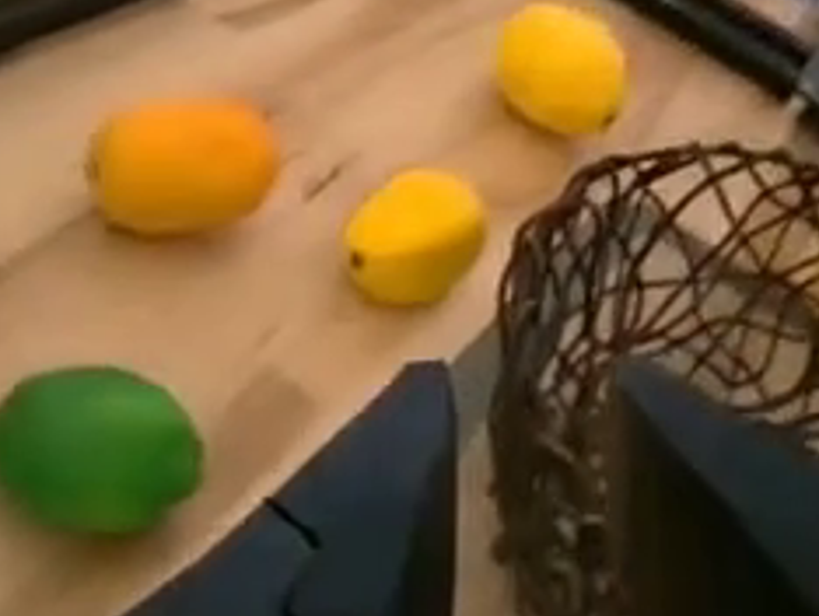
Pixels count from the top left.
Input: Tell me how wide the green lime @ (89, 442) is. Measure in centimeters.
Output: Roughly 5.3 cm.
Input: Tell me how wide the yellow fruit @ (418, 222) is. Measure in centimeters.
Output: Roughly 6.7 cm.
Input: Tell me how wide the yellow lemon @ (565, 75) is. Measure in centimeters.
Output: Roughly 6.9 cm.
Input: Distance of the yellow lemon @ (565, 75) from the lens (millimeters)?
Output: Roughly 614 mm from the viewpoint.
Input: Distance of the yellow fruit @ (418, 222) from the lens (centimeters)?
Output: About 47.9 cm from the camera.
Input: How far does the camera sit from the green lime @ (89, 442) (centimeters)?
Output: The depth is 33.6 cm.
